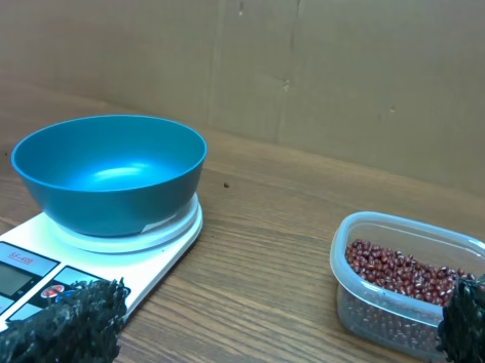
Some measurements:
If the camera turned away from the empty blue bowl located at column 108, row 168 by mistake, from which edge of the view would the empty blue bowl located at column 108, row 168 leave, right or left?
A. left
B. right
A

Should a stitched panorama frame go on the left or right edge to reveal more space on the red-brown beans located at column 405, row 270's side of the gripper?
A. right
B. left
A

